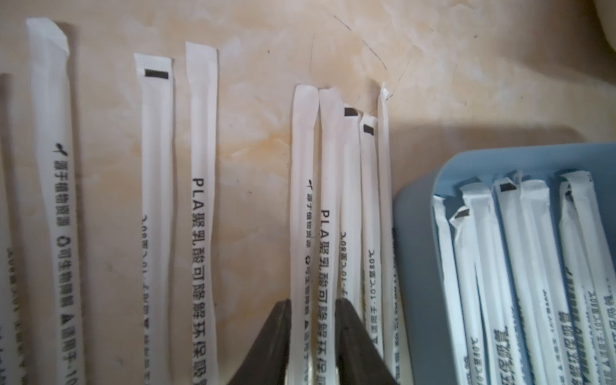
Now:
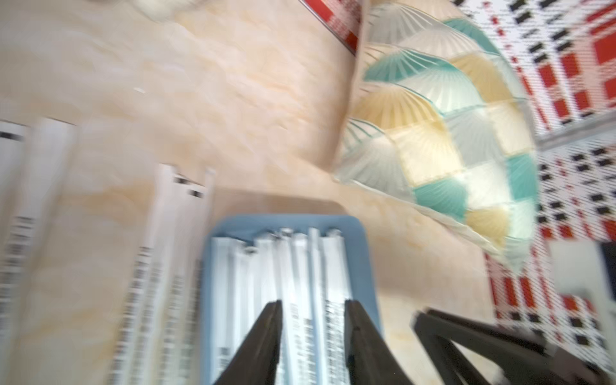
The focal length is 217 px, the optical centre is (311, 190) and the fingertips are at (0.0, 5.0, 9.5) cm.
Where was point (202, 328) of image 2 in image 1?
[410, 324]
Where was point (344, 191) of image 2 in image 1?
[574, 104]
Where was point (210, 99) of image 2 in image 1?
out of view
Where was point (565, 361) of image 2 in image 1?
out of view
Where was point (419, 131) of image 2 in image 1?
out of view
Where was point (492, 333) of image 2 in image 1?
out of view
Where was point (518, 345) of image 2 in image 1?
out of view
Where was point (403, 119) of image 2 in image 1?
out of view
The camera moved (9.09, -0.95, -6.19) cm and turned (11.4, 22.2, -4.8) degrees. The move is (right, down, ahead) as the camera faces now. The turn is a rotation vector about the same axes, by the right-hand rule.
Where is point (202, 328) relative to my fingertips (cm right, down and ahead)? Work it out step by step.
Same point in image 1: (410, 324)
Lens distortion: small
With the camera's turn undone = (410, 324) rotated by (-11.4, -22.2, 4.8) degrees = (314, 382)
Parallax in x = 314 - 202 = 112 px
Pixels from centre = 314 - 311 = 3 px
Depth = (focal length * move right - pixels from centre * move ahead) / parallax = (217 * 9.09 - 3 * (-6.19)) / 112 = (1972.53 - (-18.57)) / 112 = 1991.1 / 112 = 17.8 cm
Right of the camera ≈ -9.0 cm
Down from the camera ≈ 10.6 cm
From the fingertips = (right, down, depth) - fingertips = (-9.0, 10.6, 17.8) - (0.0, 5.0, 9.5) = (-9.0, 5.6, 8.3) cm
Between the fingers? no
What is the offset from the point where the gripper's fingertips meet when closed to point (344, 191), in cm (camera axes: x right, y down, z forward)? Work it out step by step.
Same point in image 1: (574, 104)
Lens distortion: small
With the camera's turn undone = (574, 104) rotated by (-11.4, -22.2, 4.8) degrees = (425, 180)
Parallax in x = 425 - 344 = 81 px
Pixels from centre = 425 - 311 = 114 px
Depth = (focal length * move right - pixels from centre * move ahead) / parallax = (217 * 9.09 - 114 * (-6.19)) / 81 = (1972.53 - (-705.66)) / 81 = 2678.19 / 81 = 33.1 cm
Right of the camera = (x - centre x) * depth / focal length = (344 - 311) * 33.1 / 217 = 5.0 cm
Down from the camera = (y - centre y) * depth / focal length = (191 - 190) * 33.1 / 217 = 0.2 cm
From the fingertips = (right, down, depth) - fingertips = (5.0, 0.2, 33.1) - (0.0, 5.0, 9.5) = (5.0, -4.8, 23.6) cm
Between the fingers? no
